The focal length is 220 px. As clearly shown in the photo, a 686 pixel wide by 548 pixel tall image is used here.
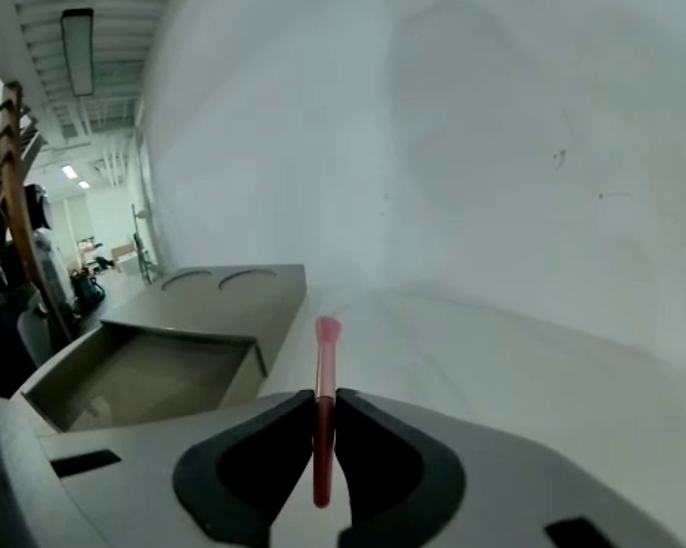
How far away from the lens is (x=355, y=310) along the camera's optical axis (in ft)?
0.999

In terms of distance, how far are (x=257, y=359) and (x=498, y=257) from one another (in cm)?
31.4

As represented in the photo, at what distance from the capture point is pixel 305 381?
0.189 metres

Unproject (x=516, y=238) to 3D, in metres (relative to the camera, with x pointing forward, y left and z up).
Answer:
(0.248, -0.224, 0.045)

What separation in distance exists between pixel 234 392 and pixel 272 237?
1.600 feet

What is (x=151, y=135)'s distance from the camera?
1.291 m

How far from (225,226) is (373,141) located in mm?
646

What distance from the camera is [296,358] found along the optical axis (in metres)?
0.217

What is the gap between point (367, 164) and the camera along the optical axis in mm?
347

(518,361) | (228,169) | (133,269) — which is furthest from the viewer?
(133,269)

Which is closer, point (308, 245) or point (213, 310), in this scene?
point (213, 310)

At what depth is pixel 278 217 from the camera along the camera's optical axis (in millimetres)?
533

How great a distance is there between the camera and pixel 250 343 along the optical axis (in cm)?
17.4

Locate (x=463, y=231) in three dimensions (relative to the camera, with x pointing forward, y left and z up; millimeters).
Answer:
(290, -169, 60)

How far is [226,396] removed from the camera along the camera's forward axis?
0.415 feet

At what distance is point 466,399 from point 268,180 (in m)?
0.574

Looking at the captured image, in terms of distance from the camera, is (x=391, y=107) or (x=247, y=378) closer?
(x=247, y=378)
